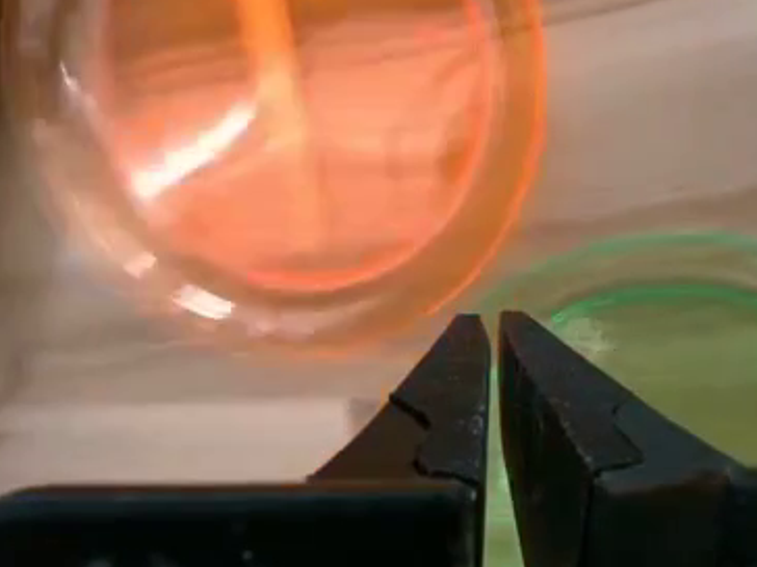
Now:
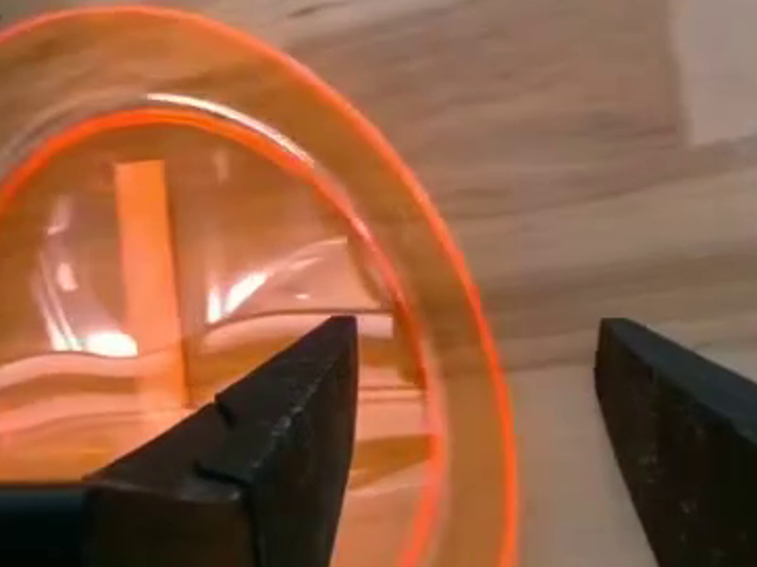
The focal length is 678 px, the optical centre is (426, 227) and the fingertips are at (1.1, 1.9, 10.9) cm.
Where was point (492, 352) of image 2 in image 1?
[537, 15]
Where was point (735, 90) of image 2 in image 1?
out of view
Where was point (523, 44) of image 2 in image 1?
out of view
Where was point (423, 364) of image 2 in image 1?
[488, 29]
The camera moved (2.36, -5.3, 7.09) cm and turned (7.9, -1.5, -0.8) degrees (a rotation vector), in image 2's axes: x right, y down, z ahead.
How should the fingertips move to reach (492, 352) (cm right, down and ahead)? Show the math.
Match in image 1: (537, 15)
Lens distortion: small
Corrected for the turn = (537, 15) rotated by (-7.9, 1.5, 0.8) degrees = (554, 115)
Parallax in y = 115 − 352 = -237 px
Pixels from centre = 115 − 227 = -112 px
Depth = (focal length × move down − pixels from centre × move ahead) / parallax = (678 × (-5.3) − (-112) × 7.09) / (-237) = (-3593.4 − (-794.08)) / (-237) = -2799.32 / (-237) = 11.8 cm
Right of the camera = (x − centre x) × depth / focal length = (492 − 426) × 11.8 / 678 = 1.1 cm
Down from the camera = (y − centre y) × depth / focal length = (352 − 227) × 11.8 / 678 = 2.2 cm
From the fingertips = (right, down, depth) − fingertips = (1.1, 2.2, 11.8) − (1.1, 1.9, 10.9) = (0.0, 0.3, 0.9) cm
Between the fingers? maybe
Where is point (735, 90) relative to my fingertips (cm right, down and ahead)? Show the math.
Match in image 1: out of view, so can't triangulate
Estimated depth ≈ 9.9 cm
Right of the camera = (x − centre x) × depth / focal length = (735 − 426) × 9.9 / 678 = 4.5 cm
Down from the camera = (y − centre y) × depth / focal length = (90 − 227) × 9.9 / 678 = -2.0 cm
From the fingertips = (right, down, depth) − fingertips = (4.5, -2.0, 9.9) − (1.1, 1.9, 10.9) = (3.4, -3.9, -1.0) cm
Between the fingers? no
